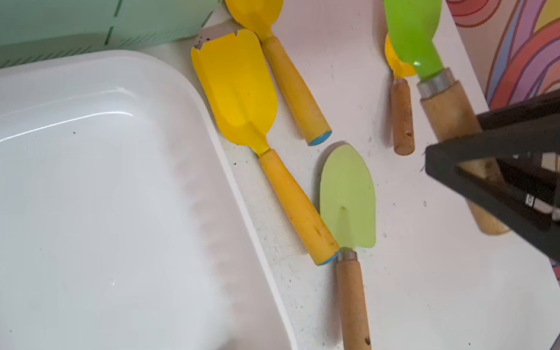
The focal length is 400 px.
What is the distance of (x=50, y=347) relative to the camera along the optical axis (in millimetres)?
245

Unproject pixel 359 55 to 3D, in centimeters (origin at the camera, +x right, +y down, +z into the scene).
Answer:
(9.1, -12.9, 45.6)

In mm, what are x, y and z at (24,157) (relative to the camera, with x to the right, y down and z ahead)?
(-167, -11, 256)

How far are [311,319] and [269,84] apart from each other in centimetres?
20.1

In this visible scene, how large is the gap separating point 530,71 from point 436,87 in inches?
19.01

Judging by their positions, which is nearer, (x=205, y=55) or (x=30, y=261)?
(x=30, y=261)

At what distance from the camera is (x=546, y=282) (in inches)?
22.38

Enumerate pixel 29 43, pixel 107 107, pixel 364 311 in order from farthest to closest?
pixel 364 311
pixel 107 107
pixel 29 43

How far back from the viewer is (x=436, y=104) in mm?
209

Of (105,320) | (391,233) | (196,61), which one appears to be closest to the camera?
(105,320)

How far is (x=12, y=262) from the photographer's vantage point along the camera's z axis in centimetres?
24.2

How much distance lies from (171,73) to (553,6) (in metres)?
0.544

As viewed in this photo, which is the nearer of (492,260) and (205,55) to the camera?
(205,55)

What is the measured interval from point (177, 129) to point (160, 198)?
2.04 inches

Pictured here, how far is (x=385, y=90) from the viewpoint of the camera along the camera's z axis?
0.468m

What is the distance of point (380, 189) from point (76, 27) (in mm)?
318

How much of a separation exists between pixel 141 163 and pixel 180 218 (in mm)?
48

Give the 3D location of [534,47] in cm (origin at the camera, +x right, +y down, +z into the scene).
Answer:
(36.3, -17.2, 57.1)

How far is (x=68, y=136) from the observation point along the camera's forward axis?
27.1 centimetres

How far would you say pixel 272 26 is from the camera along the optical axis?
1.304 feet

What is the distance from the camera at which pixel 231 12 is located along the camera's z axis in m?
0.364

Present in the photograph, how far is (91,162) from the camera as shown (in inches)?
10.88

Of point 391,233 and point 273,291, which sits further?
point 391,233
